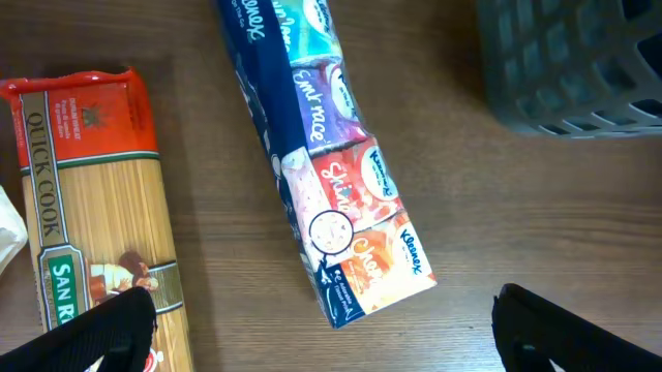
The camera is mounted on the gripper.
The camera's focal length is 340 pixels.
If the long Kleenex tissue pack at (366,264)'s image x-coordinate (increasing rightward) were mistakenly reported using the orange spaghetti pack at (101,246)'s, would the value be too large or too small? Too small
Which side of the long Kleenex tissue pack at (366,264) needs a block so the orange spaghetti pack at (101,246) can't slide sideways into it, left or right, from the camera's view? Left
